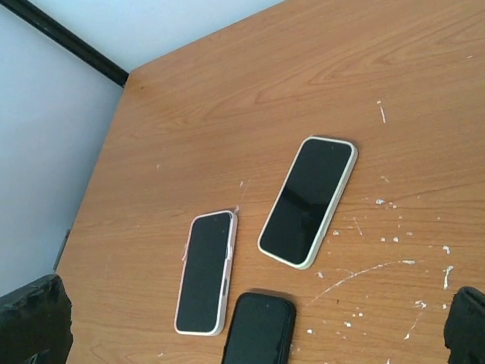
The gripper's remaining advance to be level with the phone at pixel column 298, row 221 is 0.286 m.
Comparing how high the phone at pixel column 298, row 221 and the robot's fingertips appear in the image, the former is higher.
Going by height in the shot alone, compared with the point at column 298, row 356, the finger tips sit higher.
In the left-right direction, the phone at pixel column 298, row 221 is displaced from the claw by 0.043 m right.
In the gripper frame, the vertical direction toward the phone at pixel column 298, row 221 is down.
